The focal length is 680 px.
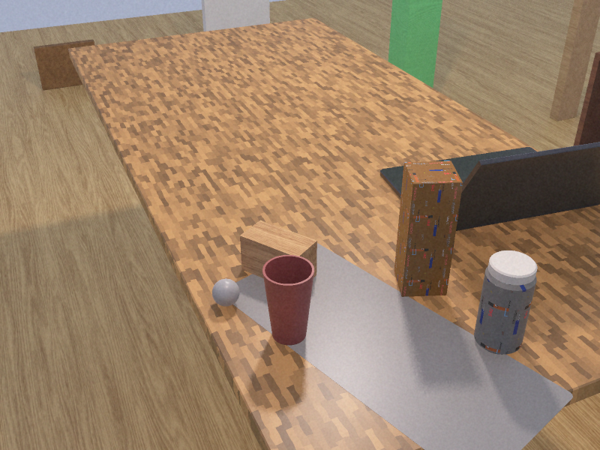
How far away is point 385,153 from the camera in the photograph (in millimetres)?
1407

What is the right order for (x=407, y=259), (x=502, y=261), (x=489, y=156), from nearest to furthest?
(x=502, y=261) → (x=407, y=259) → (x=489, y=156)

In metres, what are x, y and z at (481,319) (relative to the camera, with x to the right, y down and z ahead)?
(0.238, 0.125, 0.889)

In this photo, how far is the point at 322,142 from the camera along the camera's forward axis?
4.756 ft

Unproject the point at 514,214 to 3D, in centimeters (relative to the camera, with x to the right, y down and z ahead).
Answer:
(36.8, -1.7, 116.3)

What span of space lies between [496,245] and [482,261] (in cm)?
5.6

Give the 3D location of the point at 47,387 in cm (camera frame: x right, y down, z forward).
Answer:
(-70.1, 45.1, 188.1)

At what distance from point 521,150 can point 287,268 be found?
706mm

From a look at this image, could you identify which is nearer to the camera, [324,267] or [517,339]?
[517,339]

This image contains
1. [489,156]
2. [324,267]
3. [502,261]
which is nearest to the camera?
[502,261]

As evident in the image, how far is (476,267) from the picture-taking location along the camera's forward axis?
1.066 metres

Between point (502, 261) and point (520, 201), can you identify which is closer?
point (502, 261)

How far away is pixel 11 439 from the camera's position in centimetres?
173.0

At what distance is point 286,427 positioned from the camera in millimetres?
796

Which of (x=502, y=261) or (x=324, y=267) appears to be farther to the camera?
(x=324, y=267)

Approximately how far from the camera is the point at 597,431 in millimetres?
1749

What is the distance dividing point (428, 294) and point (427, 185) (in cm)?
18.5

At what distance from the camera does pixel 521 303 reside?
0.846 meters

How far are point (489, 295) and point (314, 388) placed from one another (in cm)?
25.1

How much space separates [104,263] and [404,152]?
1.357 metres

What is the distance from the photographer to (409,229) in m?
0.939

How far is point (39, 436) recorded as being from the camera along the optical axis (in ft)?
5.695

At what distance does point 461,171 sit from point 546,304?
0.396 m
